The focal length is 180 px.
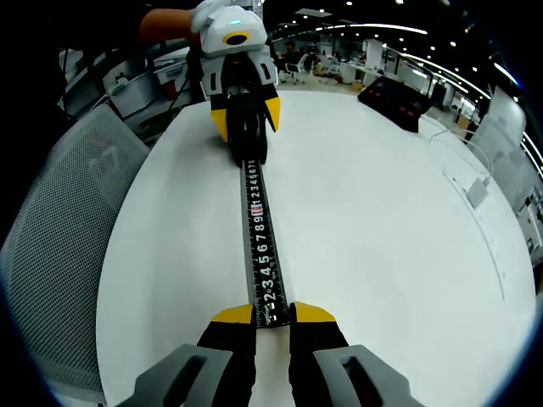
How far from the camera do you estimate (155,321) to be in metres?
0.110

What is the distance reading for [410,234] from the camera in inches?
6.09

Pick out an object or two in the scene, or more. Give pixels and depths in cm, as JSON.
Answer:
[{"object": "blade", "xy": [262, 255], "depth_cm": 14.2}]

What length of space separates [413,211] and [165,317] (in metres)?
0.286

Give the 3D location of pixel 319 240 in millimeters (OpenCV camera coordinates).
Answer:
(41, 23, 159)

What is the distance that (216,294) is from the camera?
130 mm

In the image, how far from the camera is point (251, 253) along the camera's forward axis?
143mm

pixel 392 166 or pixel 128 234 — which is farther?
pixel 392 166

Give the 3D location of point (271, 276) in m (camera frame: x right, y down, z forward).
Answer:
(-0.002, 0.046, 0.129)

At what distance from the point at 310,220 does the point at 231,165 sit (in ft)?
0.439

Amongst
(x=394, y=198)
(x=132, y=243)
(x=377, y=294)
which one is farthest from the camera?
(x=394, y=198)

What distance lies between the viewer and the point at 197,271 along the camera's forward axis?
0.143 meters

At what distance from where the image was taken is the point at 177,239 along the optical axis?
6.41 inches

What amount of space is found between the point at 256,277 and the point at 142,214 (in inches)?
6.83

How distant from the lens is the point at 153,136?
108.6 cm

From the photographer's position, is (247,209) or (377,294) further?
(247,209)

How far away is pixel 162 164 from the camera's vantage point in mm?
255

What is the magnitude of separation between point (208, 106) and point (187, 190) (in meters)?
0.383
